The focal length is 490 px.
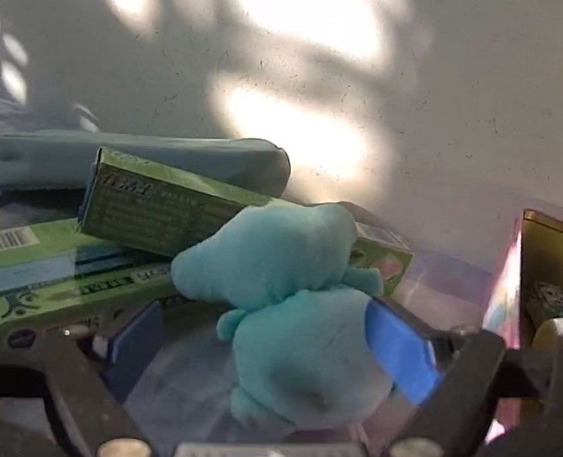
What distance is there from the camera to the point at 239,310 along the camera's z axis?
0.723 feet

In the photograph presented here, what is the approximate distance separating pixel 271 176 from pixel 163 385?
0.156 metres

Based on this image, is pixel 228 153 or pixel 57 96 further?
pixel 57 96

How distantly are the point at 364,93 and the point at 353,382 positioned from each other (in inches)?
10.12

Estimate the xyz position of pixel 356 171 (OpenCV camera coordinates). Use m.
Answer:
(0.063, -0.047, 0.410)

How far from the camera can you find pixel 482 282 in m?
0.368

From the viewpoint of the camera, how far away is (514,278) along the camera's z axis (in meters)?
0.235

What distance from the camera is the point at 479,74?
343 mm

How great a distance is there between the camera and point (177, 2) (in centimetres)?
39.6

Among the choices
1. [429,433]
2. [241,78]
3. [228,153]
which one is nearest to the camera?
[429,433]

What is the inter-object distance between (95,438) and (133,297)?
17.7cm

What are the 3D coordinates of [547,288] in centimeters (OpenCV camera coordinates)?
(19.6, 4.7, 32.7)

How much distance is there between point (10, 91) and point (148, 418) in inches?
18.41

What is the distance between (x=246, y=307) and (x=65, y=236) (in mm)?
113

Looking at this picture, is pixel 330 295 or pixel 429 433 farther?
pixel 330 295

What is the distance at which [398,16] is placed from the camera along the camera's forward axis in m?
0.345

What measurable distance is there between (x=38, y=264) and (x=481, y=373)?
0.697 feet

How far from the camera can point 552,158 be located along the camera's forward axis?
1.146ft

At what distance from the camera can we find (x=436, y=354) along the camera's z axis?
9.9 cm

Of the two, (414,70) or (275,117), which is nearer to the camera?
(414,70)

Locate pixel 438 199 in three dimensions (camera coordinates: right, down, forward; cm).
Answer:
(13.0, -2.2, 39.6)

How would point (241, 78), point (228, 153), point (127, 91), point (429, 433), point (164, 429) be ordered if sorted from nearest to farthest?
point (429, 433), point (164, 429), point (228, 153), point (241, 78), point (127, 91)

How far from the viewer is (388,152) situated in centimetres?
39.4
